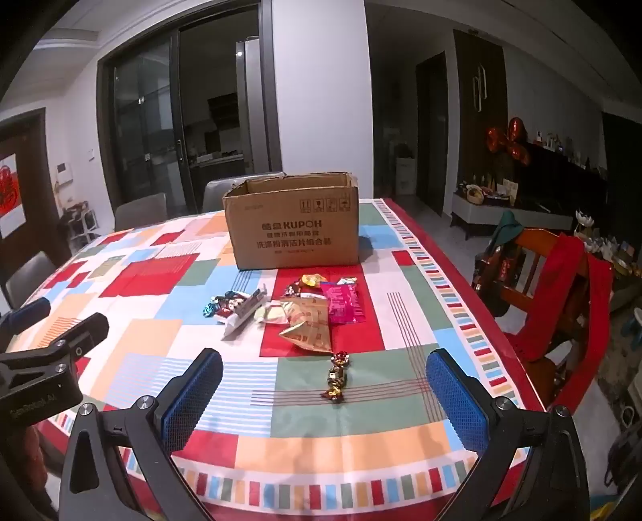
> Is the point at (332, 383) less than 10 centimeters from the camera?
no
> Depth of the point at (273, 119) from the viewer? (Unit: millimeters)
1286 millimeters
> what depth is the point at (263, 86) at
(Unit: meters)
1.193 meters
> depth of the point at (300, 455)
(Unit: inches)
7.2 inches
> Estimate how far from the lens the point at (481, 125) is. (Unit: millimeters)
1813 millimeters
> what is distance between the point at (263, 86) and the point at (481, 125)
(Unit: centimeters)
213.0 centimeters
